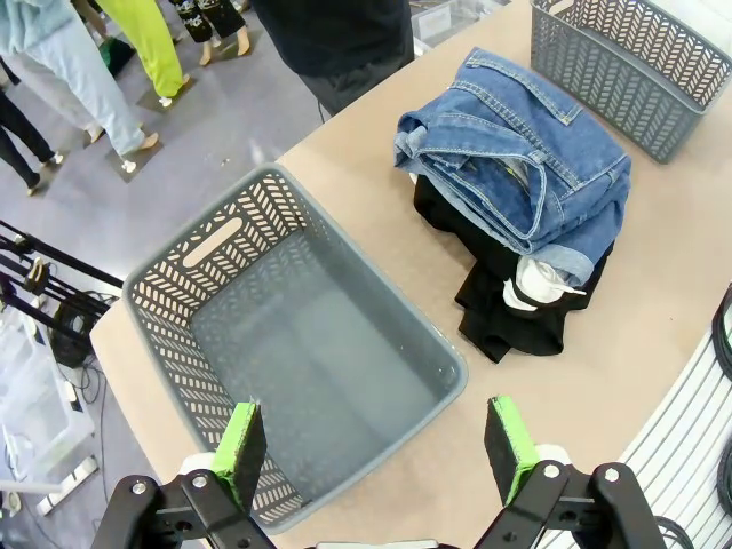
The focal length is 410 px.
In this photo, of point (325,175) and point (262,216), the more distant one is point (325,175).
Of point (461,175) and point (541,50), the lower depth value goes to point (461,175).
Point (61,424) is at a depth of 1382 millimetres.
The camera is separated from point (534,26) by 499 millimetres.
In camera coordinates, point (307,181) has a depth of 562 millimetres.
